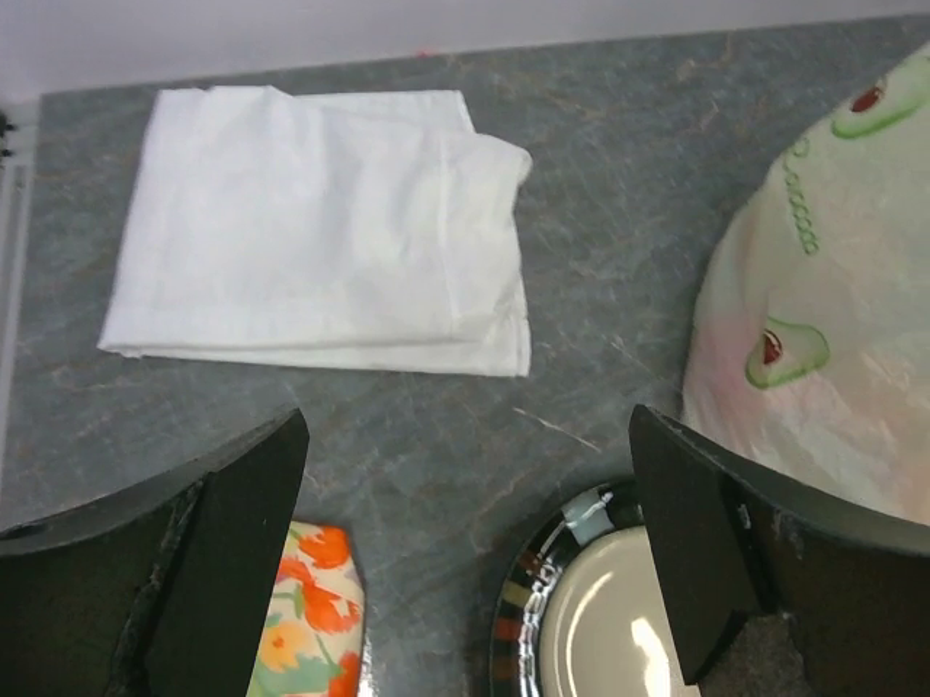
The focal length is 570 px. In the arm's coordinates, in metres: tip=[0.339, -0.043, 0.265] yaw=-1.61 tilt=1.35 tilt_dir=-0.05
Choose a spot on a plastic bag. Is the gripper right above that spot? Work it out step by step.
Plastic bag: at (808, 376)
Spot straight below the gripper: (455, 553)
Gap right in the image ≈ 0.206 m
Gap up in the image ≈ 0.086 m
Image right, in the arm's axes = (cos(yaw), sin(yaw)) = (cos(-1.61), sin(-1.61)) = (-0.039, -0.999)
Image up, in the arm's axes = (-sin(yaw), cos(yaw)) = (0.999, -0.039)
Move = gap right · image right + gap up · image up = 0.206 · (-0.039, -0.999) + 0.086 · (0.999, -0.039) = (0.078, -0.209) m
Target = tip + move = (0.339, -0.043) + (0.078, -0.209) = (0.417, -0.252) m
Length of the move = √(0.078² + (-0.209)²) = 0.223 m
Lined up (within 0.02 m)? 0.223 ≥ 0.02, so no
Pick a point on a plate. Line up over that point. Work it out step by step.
Plate: at (579, 617)
Spot straight below the gripper: (455, 553)
Gap right in the image ≈ 0.076 m
Gap up in the image ≈ -0.039 m
Image right, in the arm's axes = (cos(yaw), sin(yaw)) = (cos(-1.61), sin(-1.61)) = (-0.039, -0.999)
Image up, in the arm's axes = (-sin(yaw), cos(yaw)) = (0.999, -0.039)
Move = gap right · image right + gap up · image up = 0.076 · (-0.039, -0.999) + (-0.039) · (0.999, -0.039) = (-0.042, -0.074) m
Target = tip + move = (0.339, -0.043) + (-0.042, -0.074) = (0.297, -0.117) m
Length of the move = √((-0.042)² + (-0.074)²) = 0.085 m
Lined up already (within 0.02 m)? 0.085 ≥ 0.02, so no
